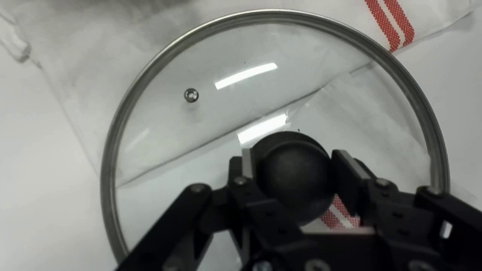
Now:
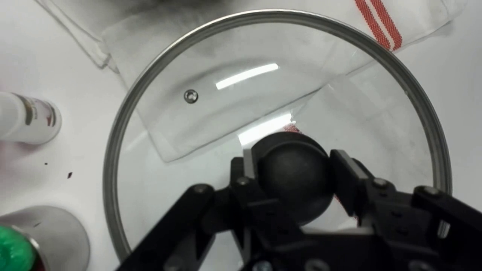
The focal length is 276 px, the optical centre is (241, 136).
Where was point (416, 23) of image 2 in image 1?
[431, 13]
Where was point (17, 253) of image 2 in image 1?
out of view
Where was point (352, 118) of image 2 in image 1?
[353, 132]
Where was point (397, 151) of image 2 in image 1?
[411, 174]
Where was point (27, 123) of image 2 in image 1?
out of view
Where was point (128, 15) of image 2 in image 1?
out of view
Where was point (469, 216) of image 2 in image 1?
on the gripper
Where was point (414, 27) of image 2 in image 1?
[428, 18]
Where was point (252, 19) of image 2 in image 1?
moved
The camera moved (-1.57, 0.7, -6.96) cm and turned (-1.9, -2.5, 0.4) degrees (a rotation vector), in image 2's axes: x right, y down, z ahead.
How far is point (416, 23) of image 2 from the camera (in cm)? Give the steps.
Match in image 1: (431, 13)
Lens distortion: small
Without the rotation = (431, 13) rotated by (1.9, 2.5, -0.4) degrees = (452, -4)
Parallax in x = 452 − 416 = 36 px
Pixels from centre = 452 − 241 = 211 px
Depth = (focal length × move right − pixels from centre × move ahead) / parallax = (276 × (-1.57) − 211 × (-6.96)) / 36 = (-433.32 − (-1468.56)) / 36 = 1035.24 / 36 = 28.8 cm
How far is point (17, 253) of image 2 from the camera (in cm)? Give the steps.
Match in image 1: out of view, so can't triangulate
Estimated depth ≈ 20.5 cm
